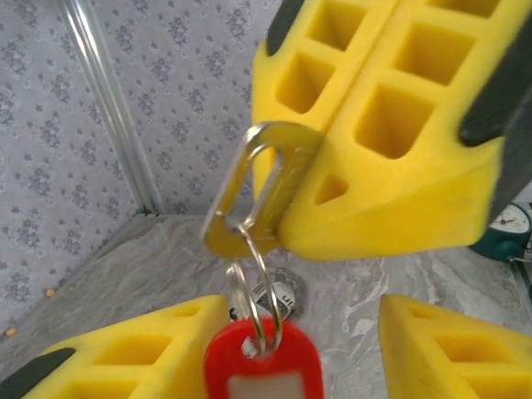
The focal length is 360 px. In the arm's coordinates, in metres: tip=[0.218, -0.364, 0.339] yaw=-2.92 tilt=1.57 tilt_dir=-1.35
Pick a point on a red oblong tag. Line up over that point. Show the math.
Red oblong tag: at (261, 366)
Going straight down, the gripper lands at: (303, 314)
Offset right in the image: about -0.005 m
Offset up in the image: about -0.024 m
Image right, in the arm's axes = (cos(yaw), sin(yaw)) = (cos(-2.92), sin(-2.92)) = (-0.976, -0.220)
Image up, in the arm's axes = (-sin(yaw), cos(yaw)) = (0.220, -0.976)
Move = offset right * image right + offset up * image up = -0.005 * (-0.976, -0.220) + (-0.024) * (0.220, -0.976) = (0.000, 0.025) m
Target = tip + move = (0.218, -0.364) + (0.000, 0.025) = (0.218, -0.339) m
Distance to move = sqrt(0.000^2 + 0.025^2) = 0.025 m
Already lined up (within 0.02 m)? 0.025 >= 0.02, so no
